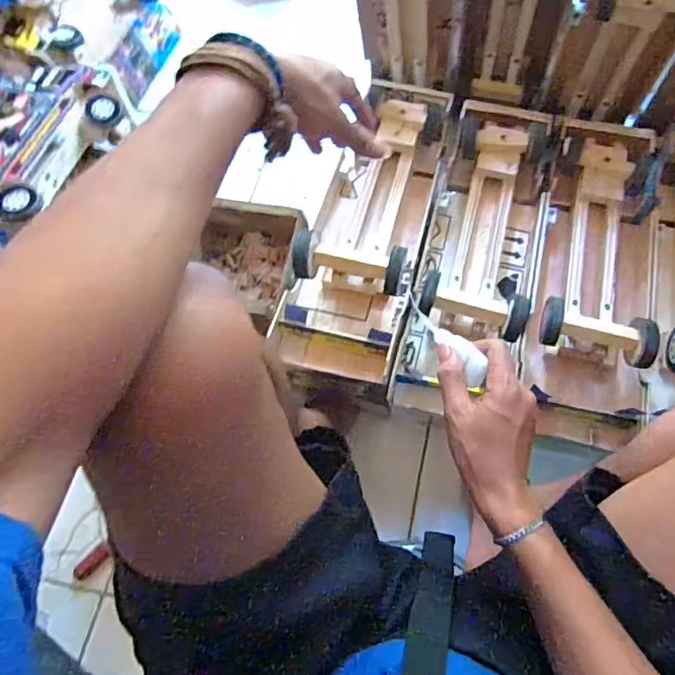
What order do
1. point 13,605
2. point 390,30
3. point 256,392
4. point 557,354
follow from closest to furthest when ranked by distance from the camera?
point 13,605 < point 256,392 < point 557,354 < point 390,30

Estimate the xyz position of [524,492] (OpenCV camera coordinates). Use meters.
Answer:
(0.152, 0.121, 0.411)

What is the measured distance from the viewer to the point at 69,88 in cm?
76.2

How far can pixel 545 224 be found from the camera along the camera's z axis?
2.260 feet

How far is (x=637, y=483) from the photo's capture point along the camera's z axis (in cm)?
42.5

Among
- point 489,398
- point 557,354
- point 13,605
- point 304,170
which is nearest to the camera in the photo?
point 13,605

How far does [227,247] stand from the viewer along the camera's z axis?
2.739 ft

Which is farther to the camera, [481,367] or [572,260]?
[572,260]

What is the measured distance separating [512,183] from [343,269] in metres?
0.286

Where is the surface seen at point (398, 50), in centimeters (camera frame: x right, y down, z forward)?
(10.2, -47.1, 78.8)

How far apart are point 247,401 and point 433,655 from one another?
23.3 cm

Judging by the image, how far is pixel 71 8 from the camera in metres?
0.829

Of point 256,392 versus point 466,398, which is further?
point 466,398

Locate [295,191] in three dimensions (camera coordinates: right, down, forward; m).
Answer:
(-0.074, -0.283, 0.980)

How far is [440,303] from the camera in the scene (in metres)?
0.682

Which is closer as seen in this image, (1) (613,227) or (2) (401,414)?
(1) (613,227)

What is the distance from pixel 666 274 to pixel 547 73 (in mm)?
366

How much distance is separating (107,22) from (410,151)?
588 millimetres

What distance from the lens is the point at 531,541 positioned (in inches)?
15.73

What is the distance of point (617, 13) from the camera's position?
566mm

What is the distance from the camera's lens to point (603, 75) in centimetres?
68.7

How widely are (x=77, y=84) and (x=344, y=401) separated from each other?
59.7cm

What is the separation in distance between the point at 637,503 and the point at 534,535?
9.9cm
